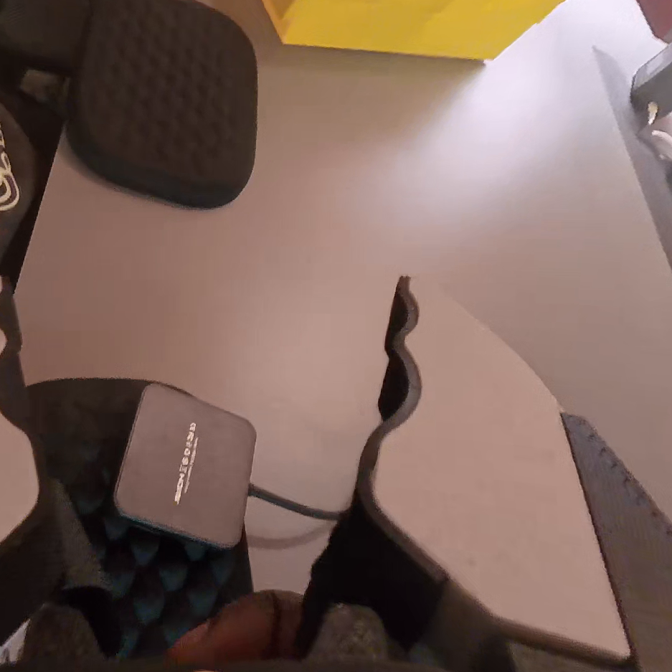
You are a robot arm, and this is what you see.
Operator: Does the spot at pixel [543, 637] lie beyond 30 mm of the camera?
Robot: yes
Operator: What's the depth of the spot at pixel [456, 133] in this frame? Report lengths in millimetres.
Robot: 550 mm
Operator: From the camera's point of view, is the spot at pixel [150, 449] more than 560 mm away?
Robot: no
